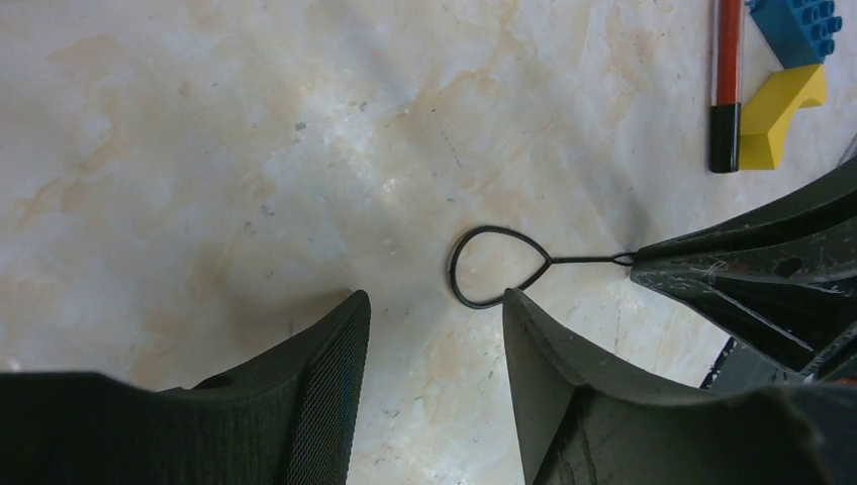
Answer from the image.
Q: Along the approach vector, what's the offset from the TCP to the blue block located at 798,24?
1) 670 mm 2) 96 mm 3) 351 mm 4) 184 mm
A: 4
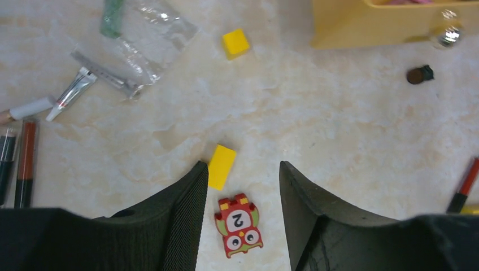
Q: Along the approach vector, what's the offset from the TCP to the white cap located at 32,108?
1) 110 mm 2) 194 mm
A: 1
